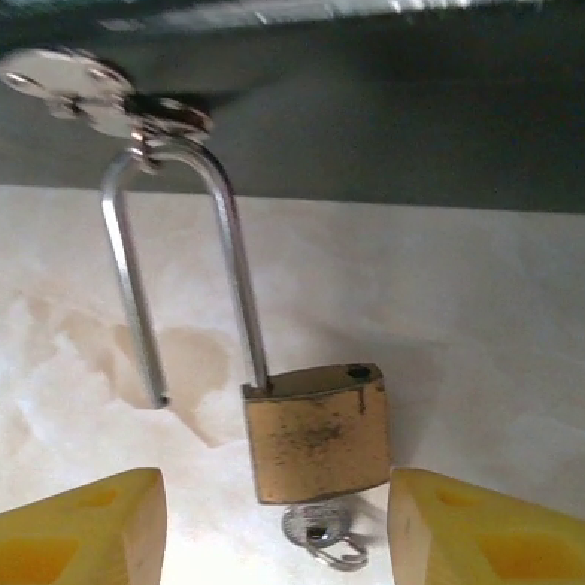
Operator: Looking from the bottom of the picture upward, is the box hasp seen at (79,84) seen earlier than the brass padlock seen at (315,435)?
A) yes
B) no
Robot: B
Operator: For a person facing the camera, which one is on their left, the brass padlock seen at (315,435) or the box hasp seen at (79,84)?
A) the box hasp
B) the brass padlock
Robot: B
Operator: A curtain is raised over the photo from its bottom edge. Which of the box hasp seen at (79,84) or the brass padlock seen at (315,435) gets covered first?
A) the brass padlock
B) the box hasp
Robot: A
Operator: Does moving the box hasp seen at (79,84) to the image centre require increasing its x-coordinate?
A) no
B) yes
Robot: B
